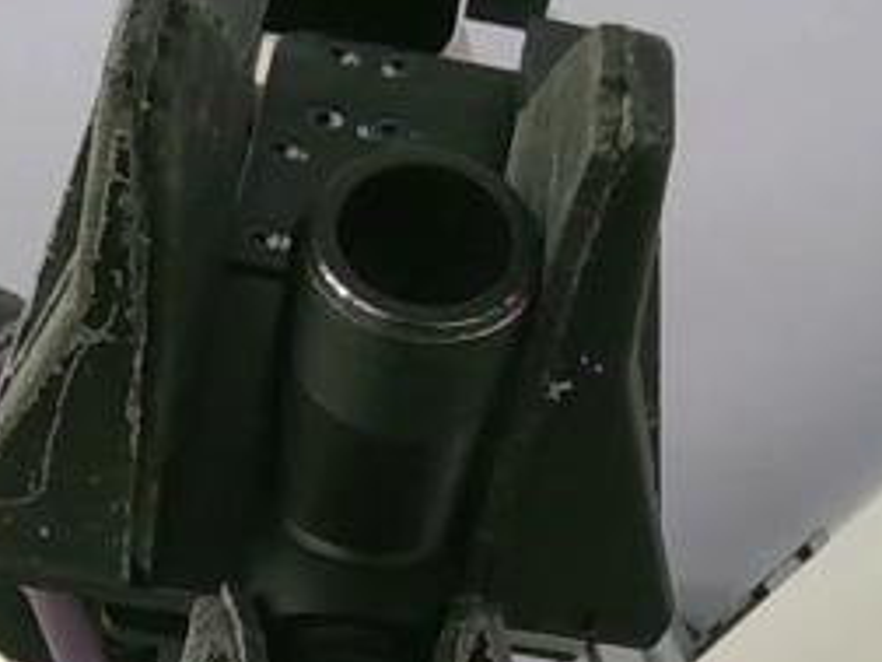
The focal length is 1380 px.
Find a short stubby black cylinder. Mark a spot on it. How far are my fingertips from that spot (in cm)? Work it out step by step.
Where the fingertips would meet: pixel (374, 632), depth ≈ 14.9 cm
Short stubby black cylinder: pixel (421, 250), depth ≈ 12.5 cm
Forward = object depth - fingertip depth = 12.5 - 14.9 = -2.4 cm
Right of the fingertips ≈ 0.5 cm
Down from the fingertips ≈ -3.8 cm
Total distance = √(forward² + right² + down²) = √((-2.4)² + 0.5² + (-3.8)²) = 4.5 cm
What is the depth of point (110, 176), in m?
0.105
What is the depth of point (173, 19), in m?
0.100
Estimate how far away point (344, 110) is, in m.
0.200
